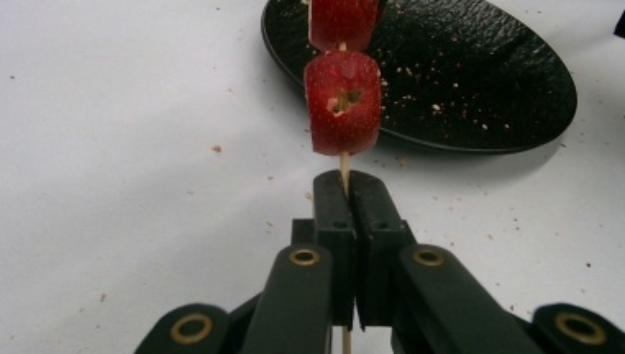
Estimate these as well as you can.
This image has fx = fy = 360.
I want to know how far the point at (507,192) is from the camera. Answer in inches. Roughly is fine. Estimated at 8 inches.
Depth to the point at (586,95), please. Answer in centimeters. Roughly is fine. Its depth is about 27 centimeters.
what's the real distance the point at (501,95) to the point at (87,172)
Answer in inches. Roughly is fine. Somewhere around 9 inches.
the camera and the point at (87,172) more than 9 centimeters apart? Yes
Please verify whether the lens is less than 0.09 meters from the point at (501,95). No
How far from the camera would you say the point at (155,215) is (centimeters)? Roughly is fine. Estimated at 15 centimeters.
